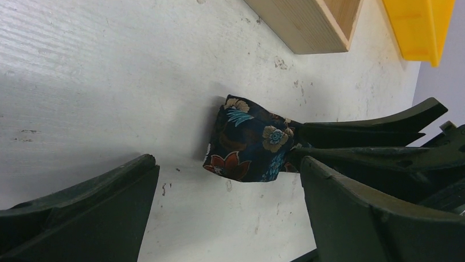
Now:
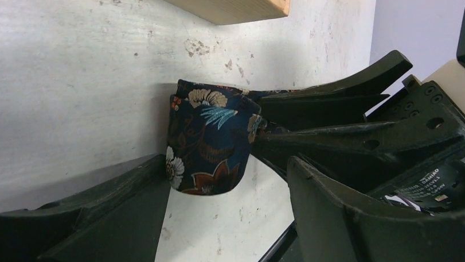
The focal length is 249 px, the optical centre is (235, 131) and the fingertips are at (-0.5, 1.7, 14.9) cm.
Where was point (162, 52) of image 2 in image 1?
[261, 58]
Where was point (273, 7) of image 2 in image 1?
[340, 43]
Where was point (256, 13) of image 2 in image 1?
[327, 46]
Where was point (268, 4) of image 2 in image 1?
[337, 39]
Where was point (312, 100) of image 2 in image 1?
[352, 130]
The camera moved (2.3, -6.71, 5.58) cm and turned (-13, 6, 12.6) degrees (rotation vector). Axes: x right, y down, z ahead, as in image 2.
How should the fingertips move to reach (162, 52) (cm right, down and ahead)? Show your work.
Same point in image 1: (261, 58)
Lens distortion: small
Corrected for the turn = (261, 58) rotated by (13, -6, -12.6) degrees = (211, -10)
Parallax in y = -10 - 52 = -62 px
Pixels from centre = -10 - 131 = -141 px
Depth = (focal length * move down - pixels from centre * move ahead) / parallax = (249 * (-6.71) - (-141) * 5.58) / (-62) = (-1670.79 - (-786.78)) / (-62) = -884.01 / (-62) = 14.3 cm
Right of the camera = (x - centre x) * depth / focal length = (162 - 235) * 14.3 / 249 = -4.2 cm
Down from the camera = (y - centre y) * depth / focal length = (52 - 131) * 14.3 / 249 = -4.5 cm
Offset = (right, down, depth) - fingertips = (-4.2, -4.5, 14.3) - (-0.5, 1.7, 14.9) = (-3.7, -6.2, -0.6) cm
Would closing now pinch that exact spot? no
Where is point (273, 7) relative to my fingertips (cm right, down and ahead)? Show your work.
Same point in image 1: (340, 43)
Lens distortion: small
Corrected for the turn = (340, 43) rotated by (13, -6, -12.6) degrees = (292, -43)
Parallax in y = -43 - 7 = -50 px
Pixels from centre = -43 - 131 = -174 px
Depth = (focal length * move down - pixels from centre * move ahead) / parallax = (249 * (-6.71) - (-174) * 5.58) / (-50) = (-1670.79 - (-970.92)) / (-50) = -699.87 / (-50) = 14.0 cm
Right of the camera = (x - centre x) * depth / focal length = (273 - 235) * 14.0 / 249 = 2.1 cm
Down from the camera = (y - centre y) * depth / focal length = (7 - 131) * 14.0 / 249 = -7.0 cm
Offset = (right, down, depth) - fingertips = (2.1, -7.0, 14.0) - (-0.5, 1.7, 14.9) = (2.6, -8.7, -0.9) cm
Would closing now pinch that exact spot? no
